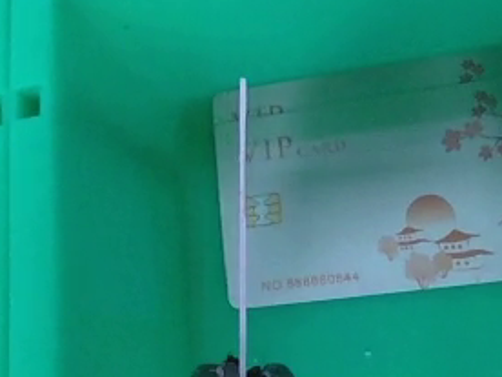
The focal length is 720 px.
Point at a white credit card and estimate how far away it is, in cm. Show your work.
Pixel: (393, 183)
Edges: (375, 67), (400, 290)
Apparent size = √((400 - 375)² + (290 - 67)²) = 224 px
Actual size ≈ 6.2 cm
Depth = focal length · actual size / apparent size = 720 · 6.2 / 224 = 19.9 cm
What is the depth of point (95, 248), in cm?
14.9
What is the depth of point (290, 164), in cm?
20.4
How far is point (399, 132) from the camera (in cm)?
19.8
